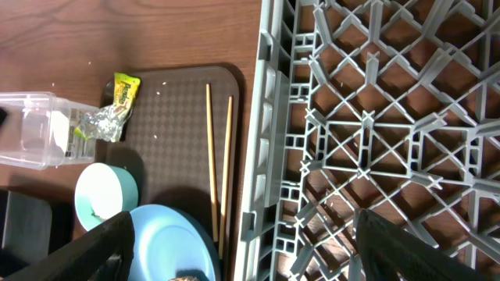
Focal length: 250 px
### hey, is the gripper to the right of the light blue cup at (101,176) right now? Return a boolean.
True

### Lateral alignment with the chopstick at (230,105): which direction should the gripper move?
left

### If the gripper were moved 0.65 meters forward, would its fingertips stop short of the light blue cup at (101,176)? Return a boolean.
False

